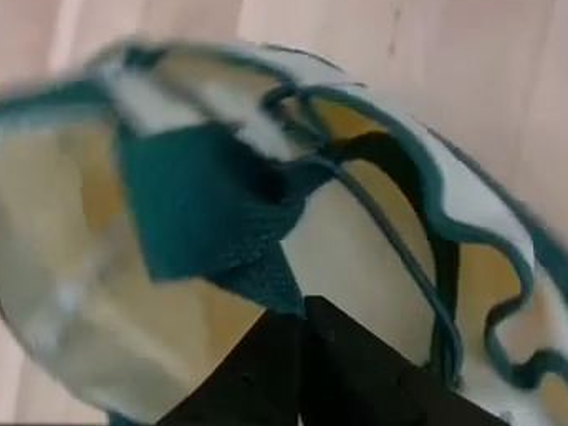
**What depth would a depth sensor at the camera report for pixel 494,65 (centimetres)?**
Roughly 25.4 cm from the viewpoint.

**How far does the camera sit from pixel 527,171 (centimetres)?**
It's about 25.4 cm away.

**How far are pixel 494,65 and pixel 527,171 from each other (centimetres)?**
Approximately 5.1 cm.

**How far is pixel 12,48 from where the picture was taken (centimetres)?**
It's 27.3 cm away.

**How far from the camera would you say pixel 308,320 is (centimetres)?**
Approximately 9.3 cm.

